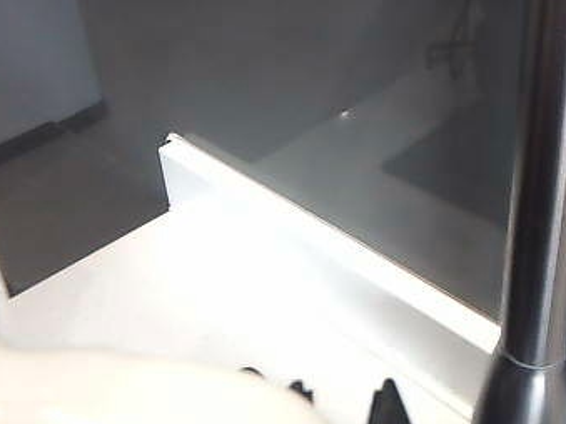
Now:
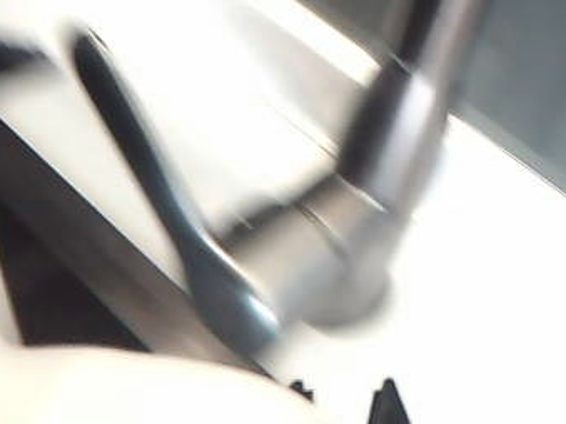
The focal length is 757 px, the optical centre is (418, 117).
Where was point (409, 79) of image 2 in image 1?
[522, 370]
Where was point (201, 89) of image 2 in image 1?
[345, 369]
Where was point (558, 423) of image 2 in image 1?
out of view
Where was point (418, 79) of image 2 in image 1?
[530, 370]
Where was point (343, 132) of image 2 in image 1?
[472, 422]
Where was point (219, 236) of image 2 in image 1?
out of view
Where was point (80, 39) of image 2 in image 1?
hidden
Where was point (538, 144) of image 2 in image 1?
out of view
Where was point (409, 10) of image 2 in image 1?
[510, 314]
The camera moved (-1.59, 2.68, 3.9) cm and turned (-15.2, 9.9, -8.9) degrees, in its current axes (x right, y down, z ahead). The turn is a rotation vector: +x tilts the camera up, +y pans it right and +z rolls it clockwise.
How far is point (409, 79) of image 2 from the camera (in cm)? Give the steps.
In image 1: (522, 370)
Lens distortion: small
With the camera's turn undone = (522, 370) rotated by (15.2, -9.9, 8.9) degrees = (365, 162)
Parallax in y = 162 - 79 = 83 px
Pixels from centre = 162 - 117 = 45 px
Depth = (focal length · move down - pixels from centre · move ahead) / parallax = (757 · 2.68 - 45 · 3.9) / 83 = (2028.76 - 175.5) / 83 = 1853.26 / 83 = 22.3 cm
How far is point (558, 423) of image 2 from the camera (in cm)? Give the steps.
In image 1: out of view, so can't triangulate
Depth by eye ≈ 30.7 cm
